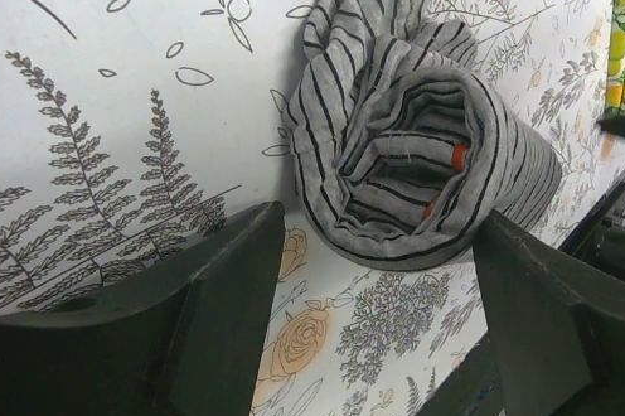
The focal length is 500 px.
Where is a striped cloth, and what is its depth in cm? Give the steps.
Pixel: (407, 146)
Edge pixels: (316, 5), (469, 245)
Apparent size = √((469 - 316)² + (245 - 5)²) = 285 px
Physical size ≈ 8.0 cm
Distance from the camera = focal length · physical size / apparent size = 500 · 8.0 / 285 = 14.0 cm
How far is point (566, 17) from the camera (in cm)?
29.0
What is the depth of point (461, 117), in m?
0.14
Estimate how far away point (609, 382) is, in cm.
6.1
